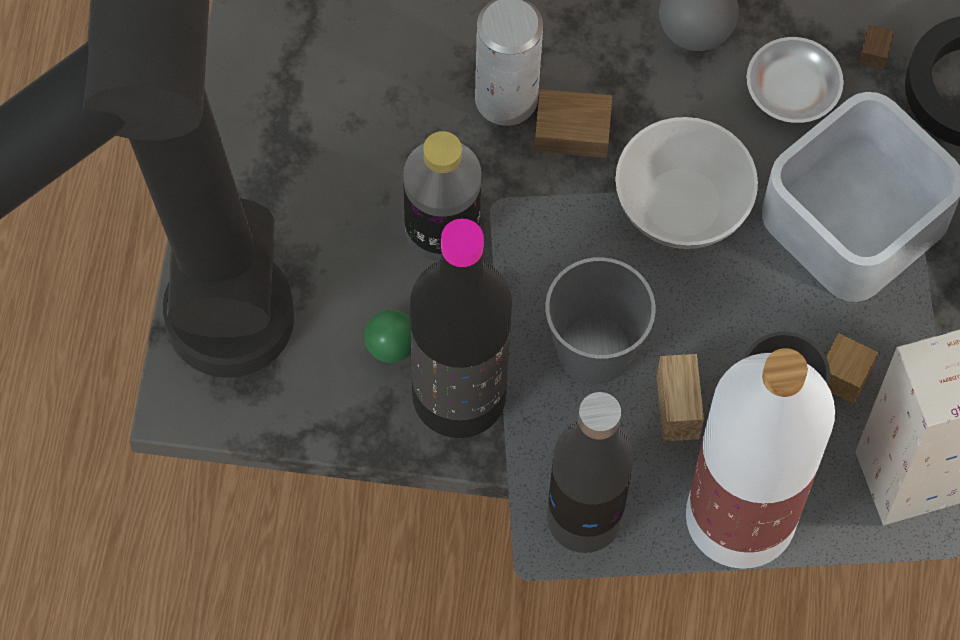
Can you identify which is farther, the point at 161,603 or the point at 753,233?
the point at 161,603

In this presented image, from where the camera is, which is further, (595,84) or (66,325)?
(66,325)

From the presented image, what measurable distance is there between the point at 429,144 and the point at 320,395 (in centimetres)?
22.9

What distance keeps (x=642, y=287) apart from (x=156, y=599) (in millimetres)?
1096

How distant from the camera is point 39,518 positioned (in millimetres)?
3164

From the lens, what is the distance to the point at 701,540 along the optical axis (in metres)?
2.191

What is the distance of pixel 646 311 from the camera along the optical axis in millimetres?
2213

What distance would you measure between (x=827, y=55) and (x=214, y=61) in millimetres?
519

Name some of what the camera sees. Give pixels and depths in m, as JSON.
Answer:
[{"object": "bowl", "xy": [686, 182], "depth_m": 2.331}]

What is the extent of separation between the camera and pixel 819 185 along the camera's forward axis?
7.652 feet

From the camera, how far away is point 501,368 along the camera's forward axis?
7.061ft

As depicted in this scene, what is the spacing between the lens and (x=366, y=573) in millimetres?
3144

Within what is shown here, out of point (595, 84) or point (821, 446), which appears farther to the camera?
point (595, 84)

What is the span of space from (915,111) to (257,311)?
23.60 inches

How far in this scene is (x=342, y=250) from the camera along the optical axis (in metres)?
2.307

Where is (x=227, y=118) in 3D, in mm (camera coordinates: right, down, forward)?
(-212, -169, 2353)

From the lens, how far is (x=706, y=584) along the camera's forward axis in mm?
3145

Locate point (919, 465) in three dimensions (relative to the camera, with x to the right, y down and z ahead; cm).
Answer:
(32.9, 10.9, 209.8)
